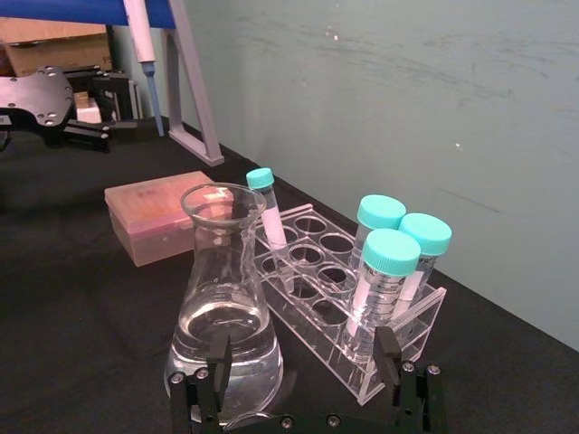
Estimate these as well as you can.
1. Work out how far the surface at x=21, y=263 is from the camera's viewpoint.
About 351 millimetres
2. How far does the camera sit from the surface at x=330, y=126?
About 804 millimetres
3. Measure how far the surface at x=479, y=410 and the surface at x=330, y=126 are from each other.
About 649 millimetres
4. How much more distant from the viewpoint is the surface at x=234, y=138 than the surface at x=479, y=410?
About 879 millimetres
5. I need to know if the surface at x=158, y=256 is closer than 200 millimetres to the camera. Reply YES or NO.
NO
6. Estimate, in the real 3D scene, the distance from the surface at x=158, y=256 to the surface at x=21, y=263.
About 132 millimetres
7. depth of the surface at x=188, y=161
About 600 millimetres
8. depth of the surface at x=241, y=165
About 609 millimetres
